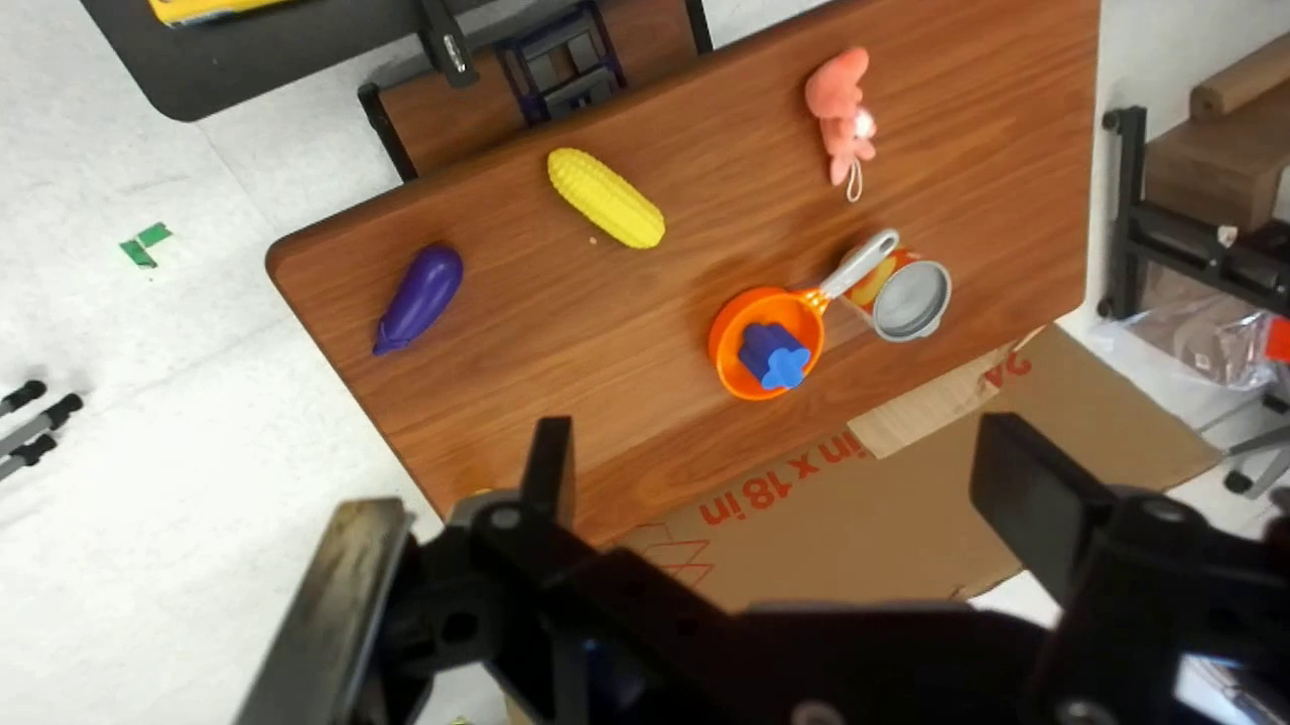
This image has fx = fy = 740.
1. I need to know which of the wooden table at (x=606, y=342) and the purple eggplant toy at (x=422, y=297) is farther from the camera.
The wooden table
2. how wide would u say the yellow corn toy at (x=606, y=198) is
0.033 meters
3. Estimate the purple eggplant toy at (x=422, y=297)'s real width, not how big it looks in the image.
0.031 meters
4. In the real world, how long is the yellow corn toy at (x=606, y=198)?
0.087 meters
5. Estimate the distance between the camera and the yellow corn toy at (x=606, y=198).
0.450 meters
